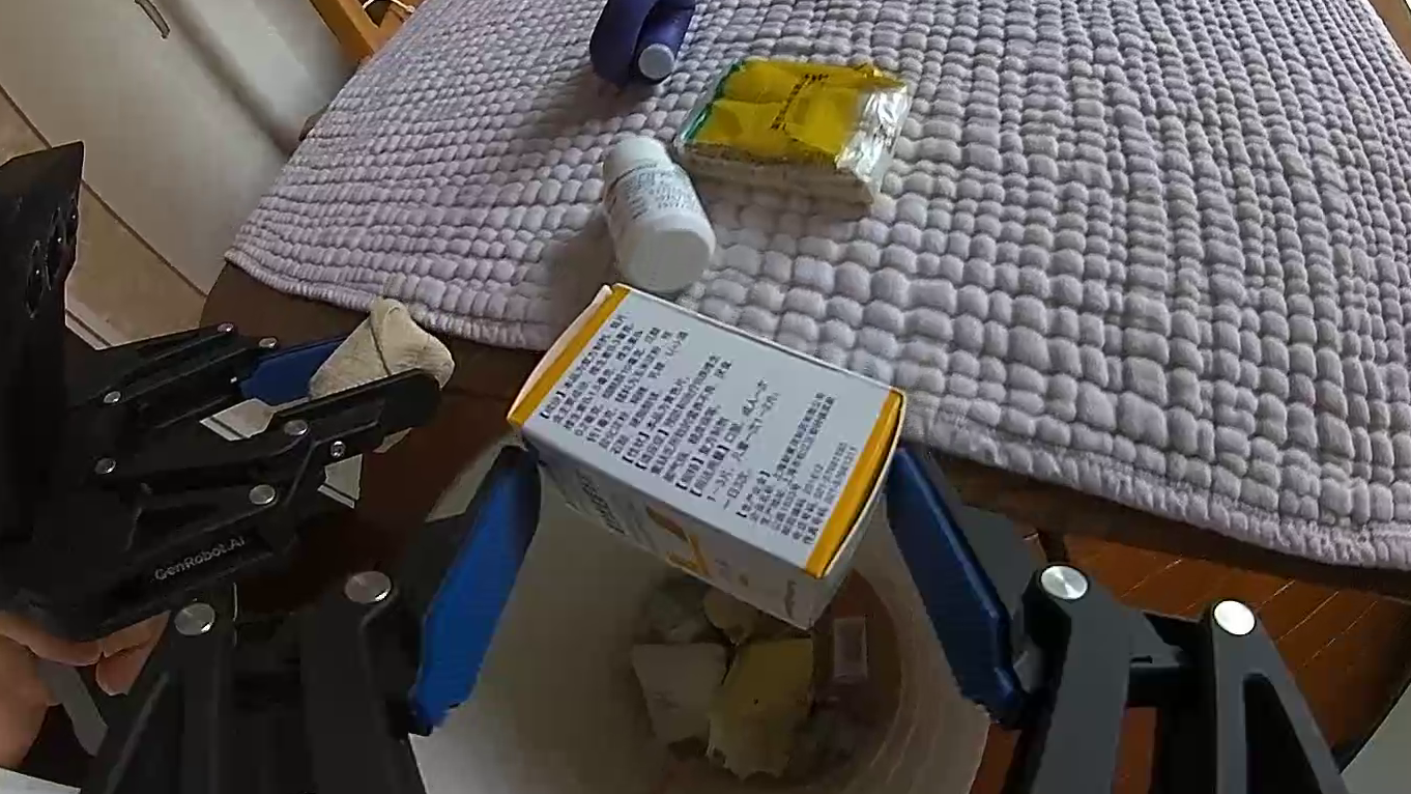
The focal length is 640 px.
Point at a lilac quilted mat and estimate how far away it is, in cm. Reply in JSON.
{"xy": [1163, 188], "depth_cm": 18.0}
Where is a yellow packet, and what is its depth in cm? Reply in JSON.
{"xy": [796, 125], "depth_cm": 21.2}
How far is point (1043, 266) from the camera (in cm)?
18.0
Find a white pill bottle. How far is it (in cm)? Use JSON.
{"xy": [656, 214], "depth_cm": 19.6}
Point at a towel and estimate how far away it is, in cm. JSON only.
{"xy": [386, 343], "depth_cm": 17.7}
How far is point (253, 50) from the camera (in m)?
1.193
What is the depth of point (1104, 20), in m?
0.232
